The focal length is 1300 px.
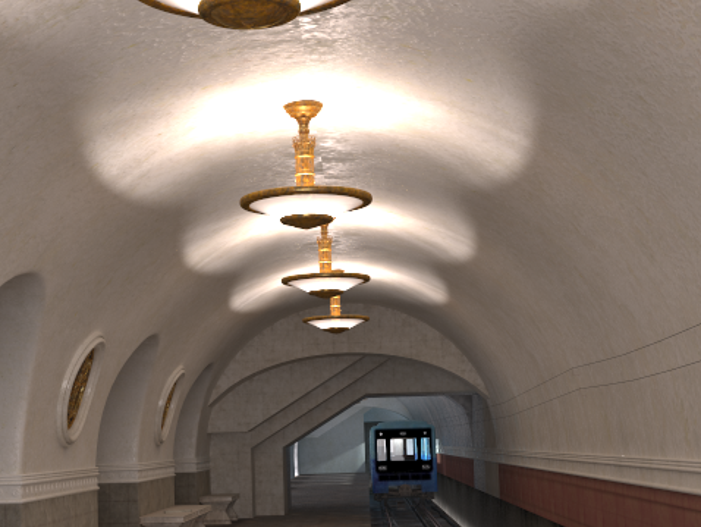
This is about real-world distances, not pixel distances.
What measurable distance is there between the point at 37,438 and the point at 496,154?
5083mm

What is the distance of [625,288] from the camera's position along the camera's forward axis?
10.5 m

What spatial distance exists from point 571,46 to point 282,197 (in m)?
2.92

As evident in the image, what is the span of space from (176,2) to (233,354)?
18890mm

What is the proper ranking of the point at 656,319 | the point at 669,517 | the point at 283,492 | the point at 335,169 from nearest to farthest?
the point at 656,319
the point at 669,517
the point at 335,169
the point at 283,492

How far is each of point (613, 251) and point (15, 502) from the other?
5.63 meters

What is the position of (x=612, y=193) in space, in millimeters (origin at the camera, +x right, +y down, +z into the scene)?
(1792, -478, 9086)

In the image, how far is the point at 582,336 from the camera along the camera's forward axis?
13.1 m

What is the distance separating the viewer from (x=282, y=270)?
730 inches

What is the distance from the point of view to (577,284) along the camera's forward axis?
11987 mm

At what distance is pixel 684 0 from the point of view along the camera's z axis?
19.5 feet

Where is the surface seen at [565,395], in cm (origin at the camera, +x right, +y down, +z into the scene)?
(254, 157, 1554)

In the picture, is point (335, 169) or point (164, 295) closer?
point (335, 169)

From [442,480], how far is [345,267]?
27162 mm

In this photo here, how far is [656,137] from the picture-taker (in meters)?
7.59

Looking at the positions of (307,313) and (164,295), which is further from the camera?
(307,313)

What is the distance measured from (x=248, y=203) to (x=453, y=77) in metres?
1.90

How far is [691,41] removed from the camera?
6246 mm

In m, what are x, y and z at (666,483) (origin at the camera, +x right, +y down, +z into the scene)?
(2.60, 1.82, 10.82)

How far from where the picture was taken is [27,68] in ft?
23.8

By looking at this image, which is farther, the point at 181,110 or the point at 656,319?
the point at 656,319

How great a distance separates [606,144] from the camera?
8.37 metres

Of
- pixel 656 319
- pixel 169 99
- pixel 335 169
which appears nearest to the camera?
pixel 169 99
